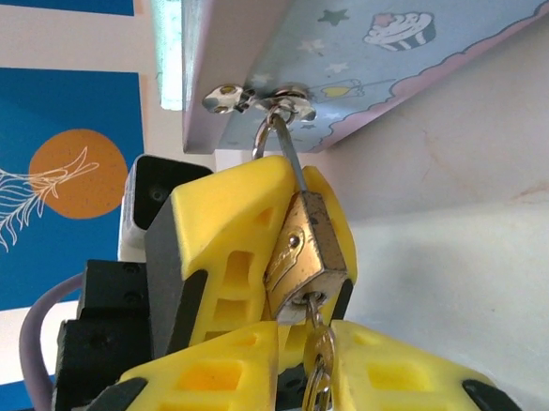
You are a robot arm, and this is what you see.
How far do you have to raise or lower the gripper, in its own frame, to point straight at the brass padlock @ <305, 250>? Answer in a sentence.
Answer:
For the arm to point straight at the brass padlock @ <305, 250>, its up/down shift in the tool frame is 23 millimeters up.
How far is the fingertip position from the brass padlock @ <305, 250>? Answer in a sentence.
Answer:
Distance from the claw tips to the brass padlock @ <305, 250> is estimated at 24 millimeters.
